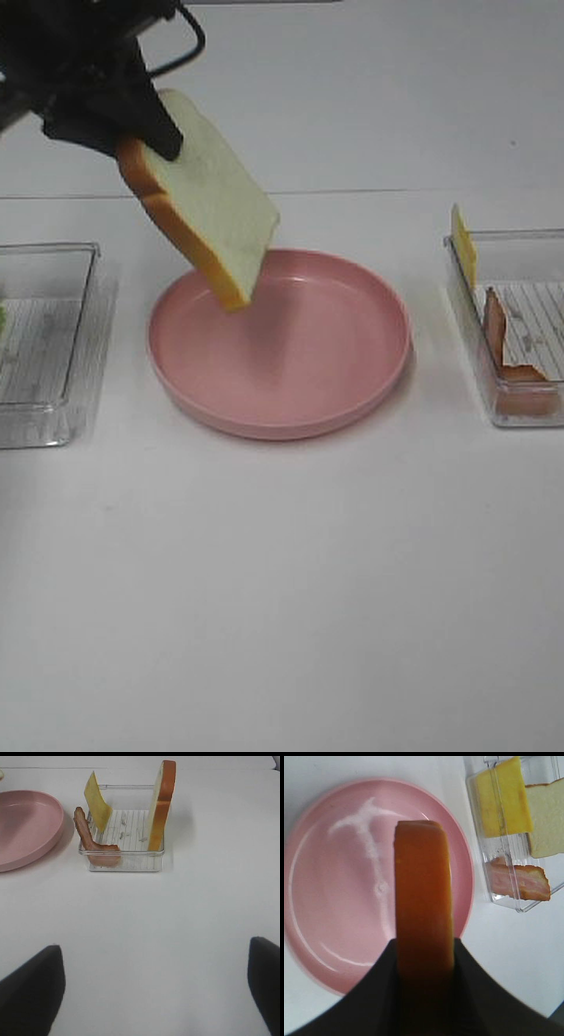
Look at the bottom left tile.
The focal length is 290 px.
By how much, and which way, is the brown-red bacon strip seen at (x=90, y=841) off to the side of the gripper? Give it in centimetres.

Left: 8.9 cm.

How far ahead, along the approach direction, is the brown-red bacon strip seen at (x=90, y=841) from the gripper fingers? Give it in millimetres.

356 mm.

